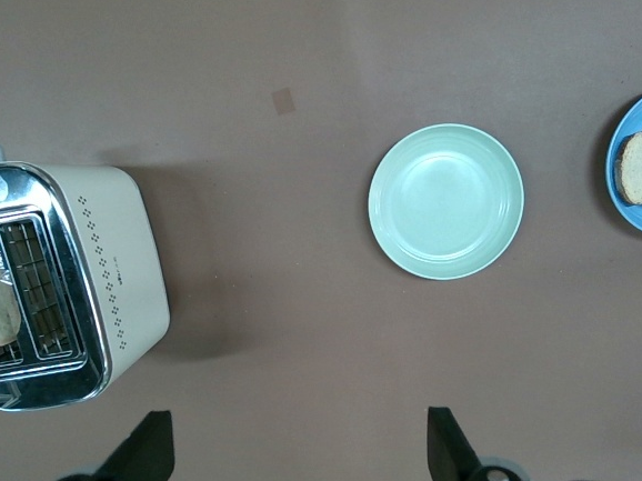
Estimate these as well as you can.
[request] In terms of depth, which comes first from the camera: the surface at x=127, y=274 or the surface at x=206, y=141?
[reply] The surface at x=127, y=274.
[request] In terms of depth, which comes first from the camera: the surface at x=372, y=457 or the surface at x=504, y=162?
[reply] The surface at x=504, y=162.
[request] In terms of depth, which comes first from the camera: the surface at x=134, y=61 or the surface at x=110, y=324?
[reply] The surface at x=110, y=324.
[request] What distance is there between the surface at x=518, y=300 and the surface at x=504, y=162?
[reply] Roughly 192 millimetres.
